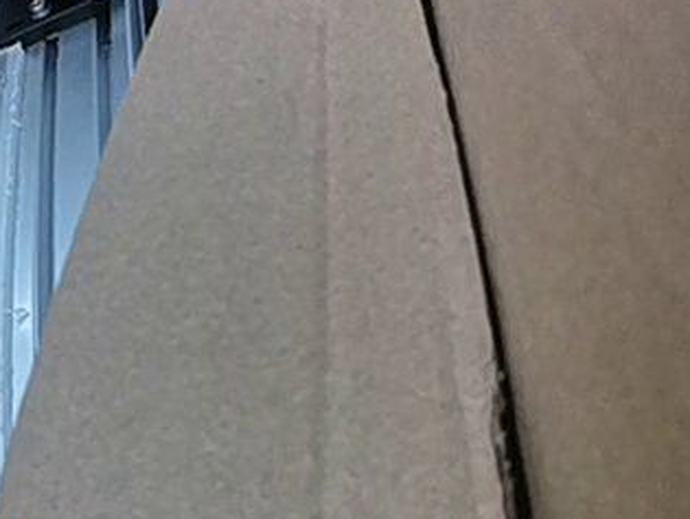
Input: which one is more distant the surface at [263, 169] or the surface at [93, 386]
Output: surface at [263, 169]
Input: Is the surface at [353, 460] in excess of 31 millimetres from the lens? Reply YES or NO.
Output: YES
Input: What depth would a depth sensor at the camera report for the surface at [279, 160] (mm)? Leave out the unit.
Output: 98
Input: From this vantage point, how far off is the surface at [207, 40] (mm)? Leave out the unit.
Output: 123
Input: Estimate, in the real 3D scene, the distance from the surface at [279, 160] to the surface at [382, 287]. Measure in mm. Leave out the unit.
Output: 26
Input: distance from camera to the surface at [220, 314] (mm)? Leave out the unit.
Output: 80
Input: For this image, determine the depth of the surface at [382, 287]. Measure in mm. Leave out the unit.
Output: 82
